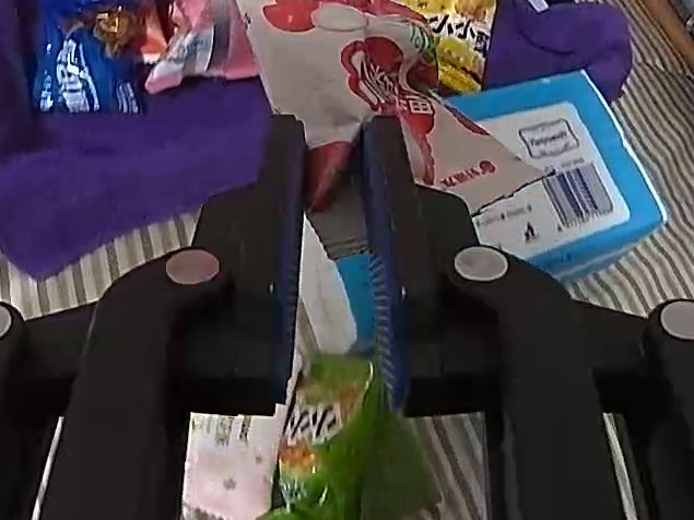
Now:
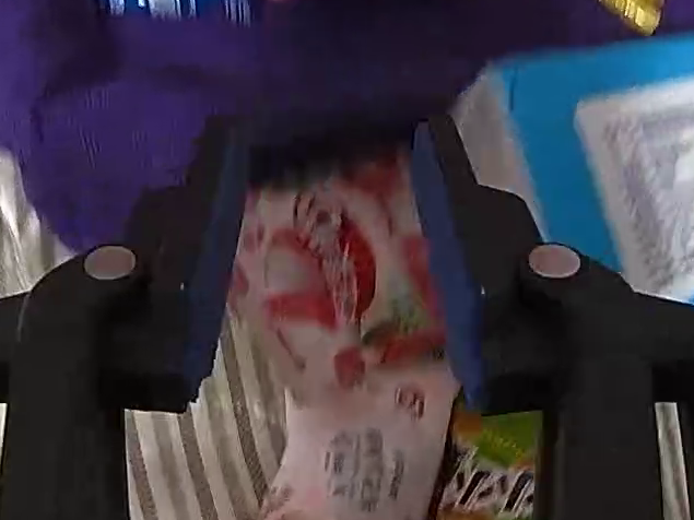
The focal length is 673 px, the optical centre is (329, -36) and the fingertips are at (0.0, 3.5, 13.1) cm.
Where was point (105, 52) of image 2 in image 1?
[37, 137]
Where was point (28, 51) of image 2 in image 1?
out of view
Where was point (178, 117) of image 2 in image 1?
[88, 180]
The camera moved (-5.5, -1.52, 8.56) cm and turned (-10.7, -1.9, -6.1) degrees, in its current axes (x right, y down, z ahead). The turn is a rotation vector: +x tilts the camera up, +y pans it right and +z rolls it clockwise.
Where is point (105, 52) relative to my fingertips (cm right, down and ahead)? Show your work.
Match in image 1: (37, 137)
Lens distortion: too large to triangulate
Depth by eye ≈ 19.1 cm
Right of the camera ≈ -6.6 cm
Down from the camera ≈ 2.6 cm
From the fingertips = (right, down, depth) - fingertips = (-6.6, 2.6, 19.1) - (0.0, 3.5, 13.1) = (-6.6, -0.9, 6.0) cm
Between the fingers? no
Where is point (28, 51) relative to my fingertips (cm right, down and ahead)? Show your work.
Match in image 1: out of view, so can't triangulate
Depth by eye ≈ 15.4 cm
Right of the camera ≈ -7.4 cm
Down from the camera ≈ 2.2 cm
From the fingertips = (right, down, depth) - fingertips = (-7.4, 2.2, 15.4) - (0.0, 3.5, 13.1) = (-7.4, -1.3, 2.3) cm
Between the fingers? no
